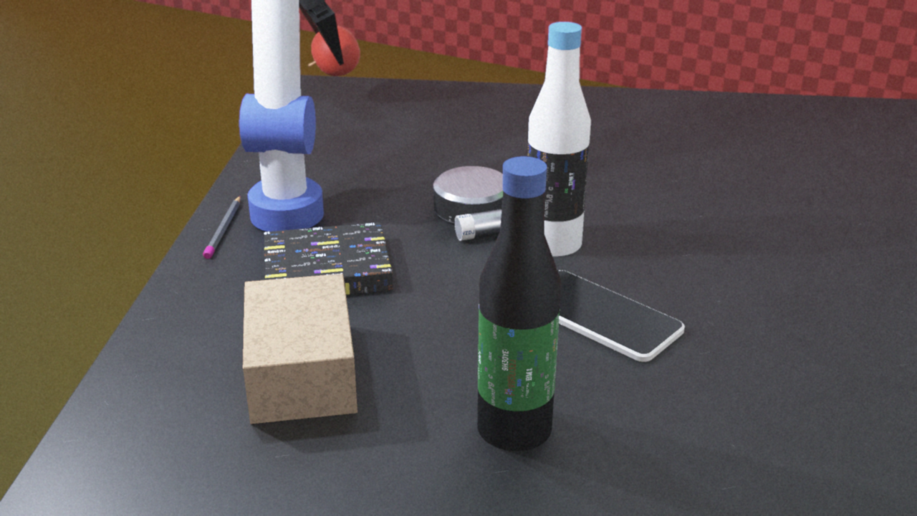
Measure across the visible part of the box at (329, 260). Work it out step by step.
Actual size ≈ 11.9 cm
Edges: (265, 266), (388, 256)
Size in pixels = √((388 - 265)² + (266 - 256)²) = 123 px
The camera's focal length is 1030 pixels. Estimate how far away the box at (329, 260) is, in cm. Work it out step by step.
Distance from the camera = focal length · actual size / size in pixels = 1030 · 11.9 / 123 = 99.7 cm
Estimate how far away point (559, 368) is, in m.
0.89
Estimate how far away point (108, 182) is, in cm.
321.6
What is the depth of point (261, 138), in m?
1.04
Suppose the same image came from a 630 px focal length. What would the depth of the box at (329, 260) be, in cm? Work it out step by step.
Distance from the camera = focal length · actual size / size in pixels = 630 · 11.9 / 123 = 61.0 cm
